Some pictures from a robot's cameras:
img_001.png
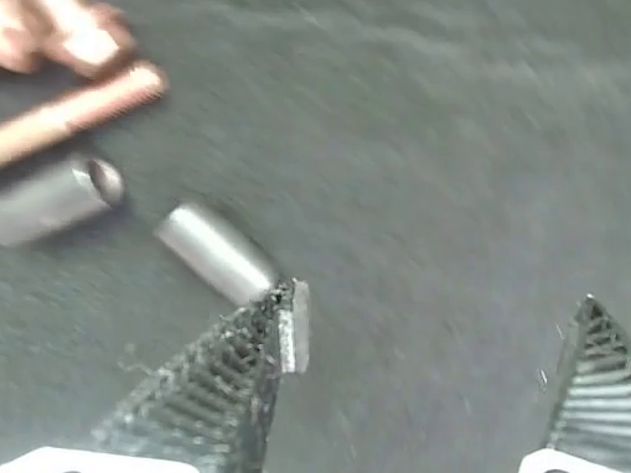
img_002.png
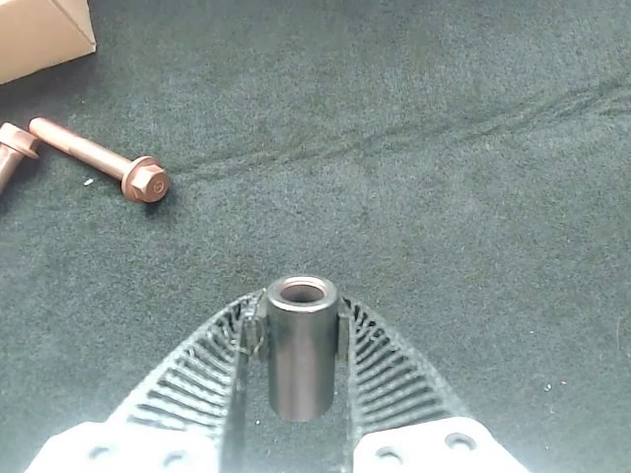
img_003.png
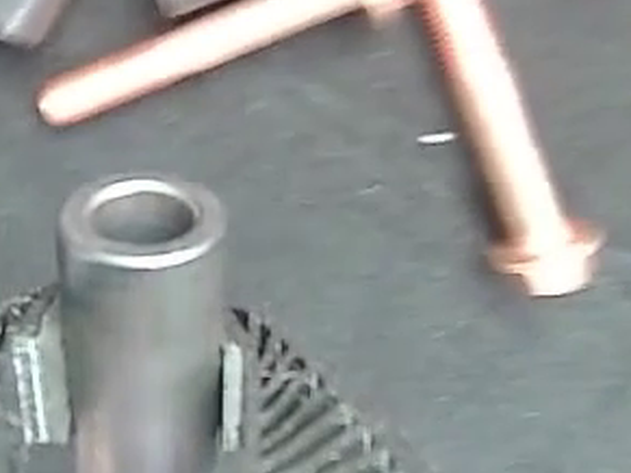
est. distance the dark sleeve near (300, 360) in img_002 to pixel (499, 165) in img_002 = 12.7 centimetres.
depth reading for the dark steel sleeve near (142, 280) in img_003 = 11.0 centimetres.
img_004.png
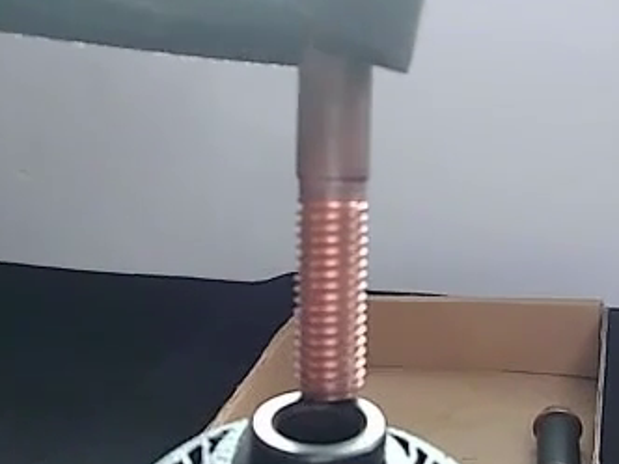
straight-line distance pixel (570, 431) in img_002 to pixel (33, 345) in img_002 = 21.6 centimetres.
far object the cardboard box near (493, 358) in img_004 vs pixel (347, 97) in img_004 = The cardboard box near (493, 358) in img_004.
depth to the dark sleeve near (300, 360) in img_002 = 12.0 centimetres.
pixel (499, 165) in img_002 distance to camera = 19.2 centimetres.
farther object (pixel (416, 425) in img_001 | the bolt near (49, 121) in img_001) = Pixel (416, 425) in img_001.
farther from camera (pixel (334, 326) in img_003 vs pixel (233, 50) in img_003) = Pixel (334, 326) in img_003.
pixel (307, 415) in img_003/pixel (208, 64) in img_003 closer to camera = Pixel (307, 415) in img_003.
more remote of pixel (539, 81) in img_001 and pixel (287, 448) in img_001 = Pixel (287, 448) in img_001.
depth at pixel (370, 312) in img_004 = 44.3 centimetres.
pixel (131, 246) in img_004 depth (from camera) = 64.1 centimetres.
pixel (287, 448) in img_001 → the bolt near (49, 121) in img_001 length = 14.1 centimetres.
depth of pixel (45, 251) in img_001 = 18.2 centimetres.
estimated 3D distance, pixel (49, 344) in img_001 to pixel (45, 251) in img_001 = 3.7 centimetres.
